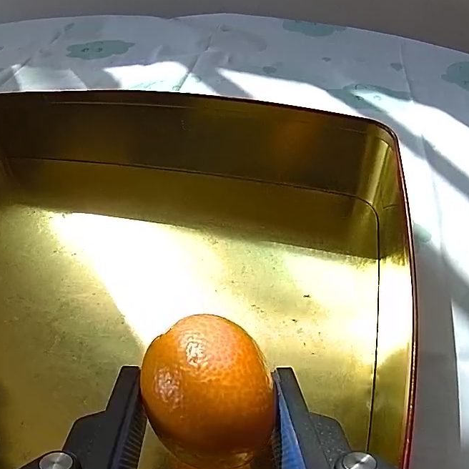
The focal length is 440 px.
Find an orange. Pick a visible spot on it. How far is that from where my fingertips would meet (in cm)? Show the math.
Where the fingertips would meet: at (209, 388), depth ≈ 12.9 cm
Orange: at (206, 380), depth ≈ 9.5 cm
Forward = object depth − fingertip depth = 9.5 − 12.9 = -3.4 cm
Right of the fingertips ≈ -0.1 cm
Down from the fingertips ≈ -1.1 cm
Total distance = √(forward² + right² + down²) = √((-3.4)² + (-0.1)² + (-1.1)²) = 3.6 cm
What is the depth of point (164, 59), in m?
0.34
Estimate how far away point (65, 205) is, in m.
0.23
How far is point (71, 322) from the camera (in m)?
0.18
